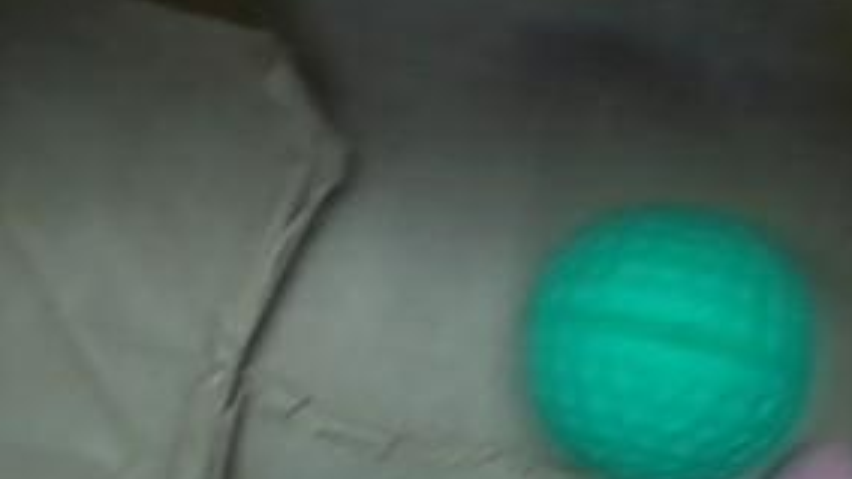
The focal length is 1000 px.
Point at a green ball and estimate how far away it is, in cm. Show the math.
Pixel: (672, 329)
Opposite edges: (528, 349), (811, 349)
Apparent span = 811 - 528 = 283 px
Actual span ~ 3.4 cm
Depth = focal length * actual span / apparent span = 1000 * 3.4 / 283 = 12.0 cm
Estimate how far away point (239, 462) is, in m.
0.157
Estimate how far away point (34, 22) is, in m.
0.156
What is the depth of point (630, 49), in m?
0.147
